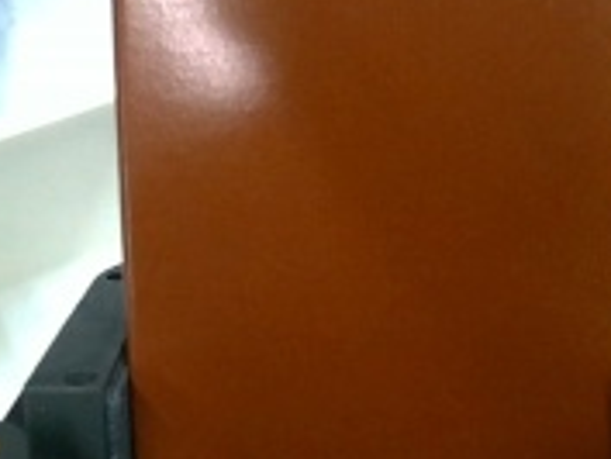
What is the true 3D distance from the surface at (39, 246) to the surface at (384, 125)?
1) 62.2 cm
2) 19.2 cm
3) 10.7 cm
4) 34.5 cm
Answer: 2
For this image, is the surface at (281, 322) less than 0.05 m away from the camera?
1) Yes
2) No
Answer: 2
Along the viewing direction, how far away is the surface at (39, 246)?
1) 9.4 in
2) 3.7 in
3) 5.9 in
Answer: 1
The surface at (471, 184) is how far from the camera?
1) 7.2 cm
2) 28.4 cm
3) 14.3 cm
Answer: 1
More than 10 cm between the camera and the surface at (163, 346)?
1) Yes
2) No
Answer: 2
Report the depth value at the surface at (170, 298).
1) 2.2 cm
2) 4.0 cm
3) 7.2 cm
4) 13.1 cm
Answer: 3
